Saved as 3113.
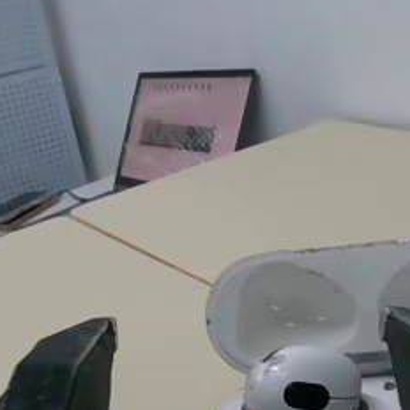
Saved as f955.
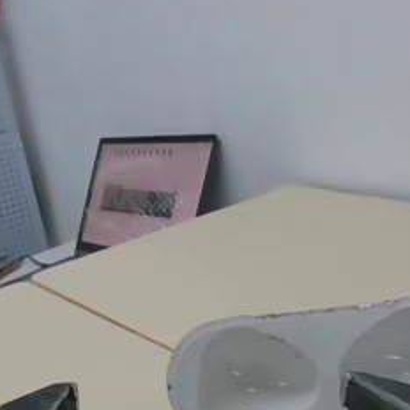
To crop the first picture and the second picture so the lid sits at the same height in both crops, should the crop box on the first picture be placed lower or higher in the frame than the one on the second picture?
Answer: higher
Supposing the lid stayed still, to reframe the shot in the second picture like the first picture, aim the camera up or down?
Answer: down
